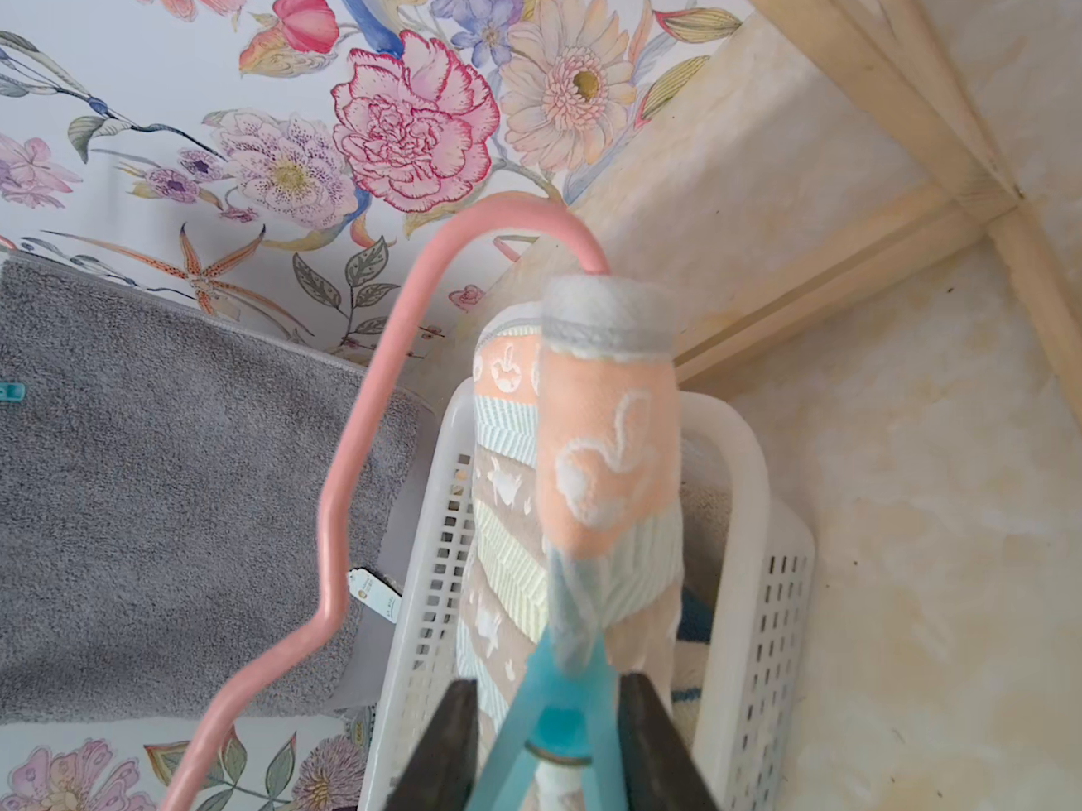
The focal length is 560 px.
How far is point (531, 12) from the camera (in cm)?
36.1
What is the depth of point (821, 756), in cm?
24.4
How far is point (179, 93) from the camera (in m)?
0.400
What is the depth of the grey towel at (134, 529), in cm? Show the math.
Physical size ~ 35.7 cm
Edge pixels: (83, 721), (193, 312)
Apparent size = sqrt((193 - 83)**2 + (721 - 312)**2) = 424 px
Distance from the camera = focal length * physical size / apparent size = 560 * 35.7 / 424 = 47.2 cm
